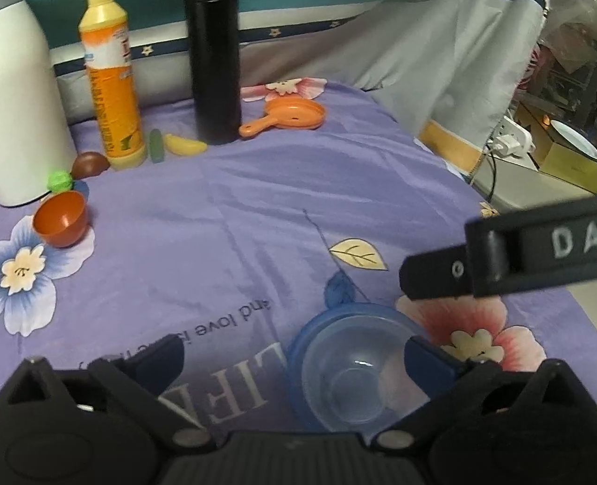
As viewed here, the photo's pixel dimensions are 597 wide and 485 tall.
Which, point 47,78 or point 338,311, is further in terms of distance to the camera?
point 47,78

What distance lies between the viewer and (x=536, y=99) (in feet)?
2.31

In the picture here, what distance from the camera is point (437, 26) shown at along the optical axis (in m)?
0.51

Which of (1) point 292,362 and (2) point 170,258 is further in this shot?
(2) point 170,258

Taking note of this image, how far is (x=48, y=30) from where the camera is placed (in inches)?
12.22

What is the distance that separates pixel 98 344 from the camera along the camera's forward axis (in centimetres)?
24.2

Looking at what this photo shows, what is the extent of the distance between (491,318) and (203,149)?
389 mm

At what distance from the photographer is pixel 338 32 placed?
0.48 metres

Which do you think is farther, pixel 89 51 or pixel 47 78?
pixel 47 78

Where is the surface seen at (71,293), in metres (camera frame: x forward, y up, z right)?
(0.272, -0.046, -0.213)

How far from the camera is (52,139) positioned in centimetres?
34.8

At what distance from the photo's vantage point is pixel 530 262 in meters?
0.08

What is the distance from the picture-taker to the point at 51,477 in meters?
0.04

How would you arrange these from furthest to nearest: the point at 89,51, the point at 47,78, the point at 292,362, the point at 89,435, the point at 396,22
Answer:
the point at 396,22, the point at 47,78, the point at 89,51, the point at 292,362, the point at 89,435

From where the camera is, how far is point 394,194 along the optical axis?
1.314 feet

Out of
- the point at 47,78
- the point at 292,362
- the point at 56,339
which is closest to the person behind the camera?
the point at 292,362

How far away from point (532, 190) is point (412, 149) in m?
0.28

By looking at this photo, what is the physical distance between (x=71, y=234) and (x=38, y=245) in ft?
0.21

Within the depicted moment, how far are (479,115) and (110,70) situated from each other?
0.57 metres

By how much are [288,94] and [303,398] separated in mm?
497

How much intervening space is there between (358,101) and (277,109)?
15.8cm

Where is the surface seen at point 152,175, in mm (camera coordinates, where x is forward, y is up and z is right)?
(392, 83, -178)

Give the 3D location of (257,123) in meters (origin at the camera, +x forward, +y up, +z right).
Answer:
(0.454, 0.164, -0.055)
